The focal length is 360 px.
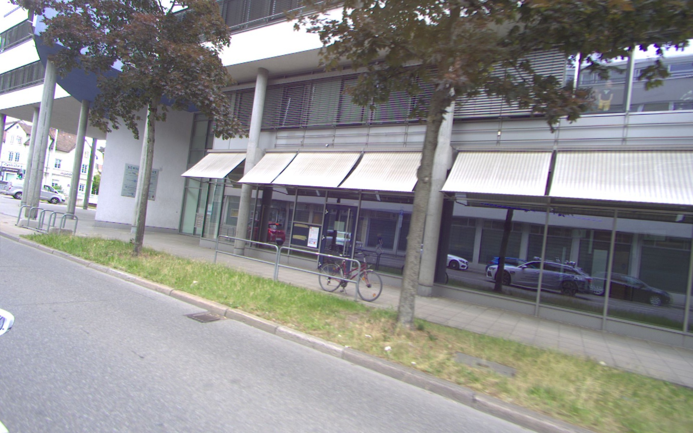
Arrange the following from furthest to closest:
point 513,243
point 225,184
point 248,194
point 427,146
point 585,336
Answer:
point 513,243 > point 225,184 > point 248,194 > point 585,336 > point 427,146

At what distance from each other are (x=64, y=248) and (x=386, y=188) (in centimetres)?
865

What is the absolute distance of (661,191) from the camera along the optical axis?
6.96 meters

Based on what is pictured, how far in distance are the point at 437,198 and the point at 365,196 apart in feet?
12.9

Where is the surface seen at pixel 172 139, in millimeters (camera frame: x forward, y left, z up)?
(20668, 10184, 4817)

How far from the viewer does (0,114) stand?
96.4ft

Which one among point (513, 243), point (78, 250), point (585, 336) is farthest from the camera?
point (513, 243)

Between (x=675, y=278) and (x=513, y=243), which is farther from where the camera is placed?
(x=513, y=243)

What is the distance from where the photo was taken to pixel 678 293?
13614 mm

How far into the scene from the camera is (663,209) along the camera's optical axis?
7.76 meters

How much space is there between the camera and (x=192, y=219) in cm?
2178

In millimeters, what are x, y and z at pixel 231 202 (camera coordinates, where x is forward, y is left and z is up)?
(16708, 5459, 1086)

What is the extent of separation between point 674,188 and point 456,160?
452cm

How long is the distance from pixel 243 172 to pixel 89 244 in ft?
18.0

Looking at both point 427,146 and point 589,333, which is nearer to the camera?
point 427,146

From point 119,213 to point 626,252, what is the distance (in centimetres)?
2576

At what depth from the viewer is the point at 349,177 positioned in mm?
12928

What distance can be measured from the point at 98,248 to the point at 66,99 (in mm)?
18876

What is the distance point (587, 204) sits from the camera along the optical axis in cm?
846

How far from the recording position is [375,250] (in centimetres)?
1684

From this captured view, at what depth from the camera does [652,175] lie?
291 inches

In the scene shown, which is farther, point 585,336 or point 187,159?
point 187,159

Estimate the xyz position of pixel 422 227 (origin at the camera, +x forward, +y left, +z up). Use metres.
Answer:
(5.58, -1.16, -0.02)
